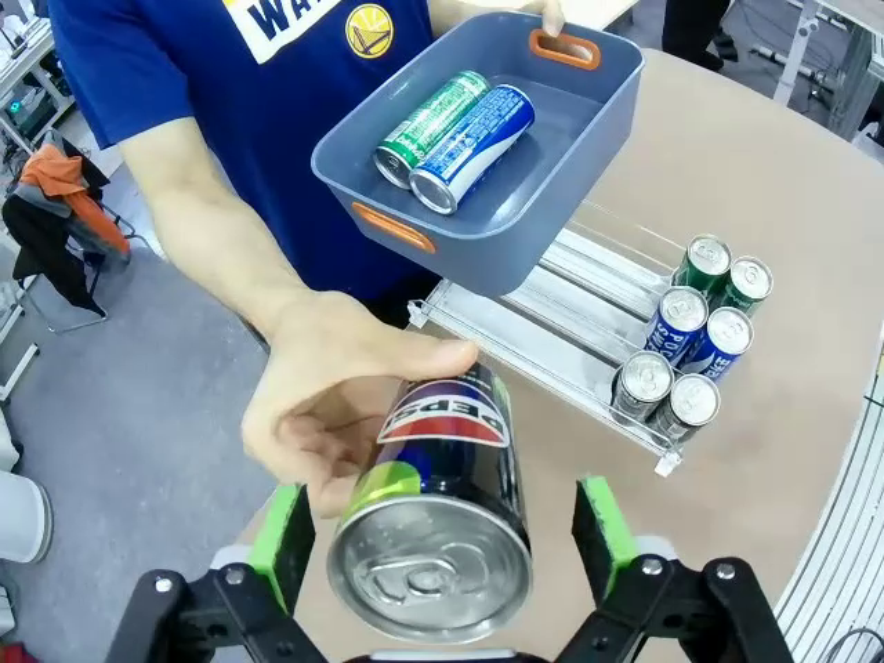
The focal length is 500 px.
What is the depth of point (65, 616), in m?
1.351
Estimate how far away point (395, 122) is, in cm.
43.2
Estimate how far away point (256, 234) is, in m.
0.339
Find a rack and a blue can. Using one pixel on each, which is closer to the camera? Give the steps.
Rack: at (572, 323), depth ≈ 61.5 cm
Blue can: at (486, 131), depth ≈ 40.4 cm
Depths: 40.4 < 61.5
Answer: blue can
